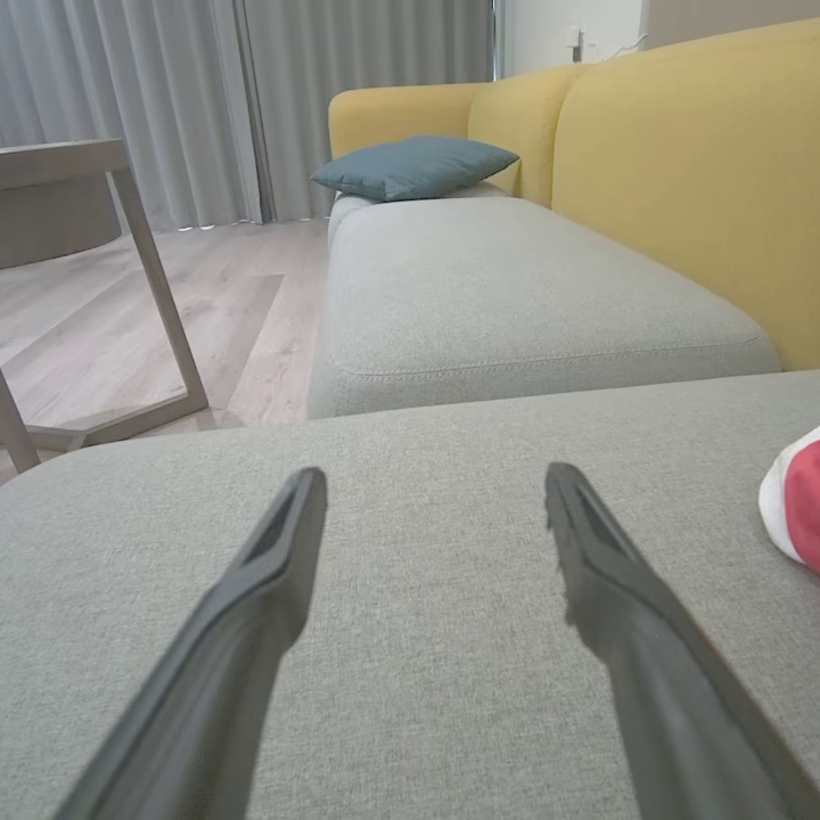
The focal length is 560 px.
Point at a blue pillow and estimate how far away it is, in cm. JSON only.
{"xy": [425, 166], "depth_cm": 159.5}
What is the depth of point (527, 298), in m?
0.707
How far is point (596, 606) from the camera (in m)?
0.083
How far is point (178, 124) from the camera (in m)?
3.209
